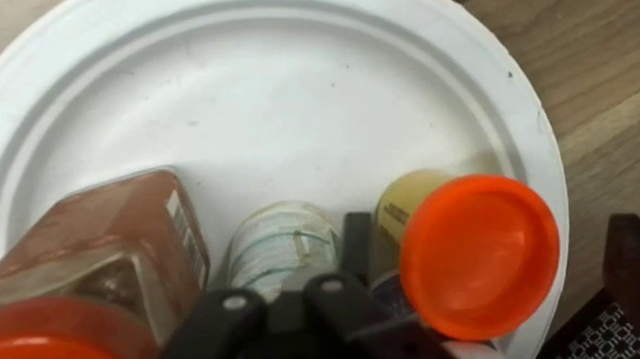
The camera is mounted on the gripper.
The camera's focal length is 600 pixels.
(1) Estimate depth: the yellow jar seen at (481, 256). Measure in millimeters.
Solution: About 166 millimeters.
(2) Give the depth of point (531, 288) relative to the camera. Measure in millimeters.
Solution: Estimated at 166 millimeters.
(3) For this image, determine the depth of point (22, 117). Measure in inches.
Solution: I'd estimate 7.4 inches.
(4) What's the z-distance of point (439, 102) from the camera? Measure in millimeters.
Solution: The depth is 212 millimeters.
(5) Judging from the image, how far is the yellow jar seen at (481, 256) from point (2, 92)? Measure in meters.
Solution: Close to 0.148 meters.
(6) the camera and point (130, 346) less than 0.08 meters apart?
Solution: no
